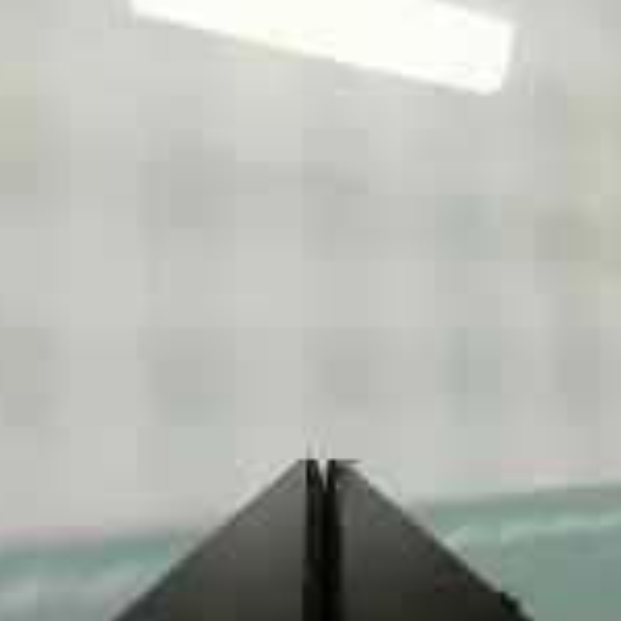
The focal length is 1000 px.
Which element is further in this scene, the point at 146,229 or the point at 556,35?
the point at 556,35

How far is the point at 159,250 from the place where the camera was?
1.408 ft

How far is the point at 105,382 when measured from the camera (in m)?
0.40

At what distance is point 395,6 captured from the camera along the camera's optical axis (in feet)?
1.77

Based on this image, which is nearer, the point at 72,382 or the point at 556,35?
the point at 72,382

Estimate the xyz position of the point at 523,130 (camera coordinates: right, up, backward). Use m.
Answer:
(0.121, 0.103, -0.566)

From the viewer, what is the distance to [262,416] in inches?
17.22

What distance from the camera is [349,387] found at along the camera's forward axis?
464 millimetres

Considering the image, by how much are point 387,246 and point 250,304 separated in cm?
8.5

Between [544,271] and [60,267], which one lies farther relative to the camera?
[544,271]

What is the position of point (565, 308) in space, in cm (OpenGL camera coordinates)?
(14.1, 0.1, -54.9)

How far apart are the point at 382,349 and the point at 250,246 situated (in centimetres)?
8.3

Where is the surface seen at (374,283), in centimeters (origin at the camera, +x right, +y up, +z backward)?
(3.1, 1.3, -48.5)

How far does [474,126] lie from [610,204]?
10.5 centimetres

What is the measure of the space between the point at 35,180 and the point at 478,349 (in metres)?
0.23

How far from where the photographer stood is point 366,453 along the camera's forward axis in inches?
18.13

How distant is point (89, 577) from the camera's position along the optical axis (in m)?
0.38

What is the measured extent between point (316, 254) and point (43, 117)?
0.14 m

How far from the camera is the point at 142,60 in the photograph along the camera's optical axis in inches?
17.64

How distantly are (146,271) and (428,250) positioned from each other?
15.4 centimetres

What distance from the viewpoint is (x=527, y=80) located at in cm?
57.9
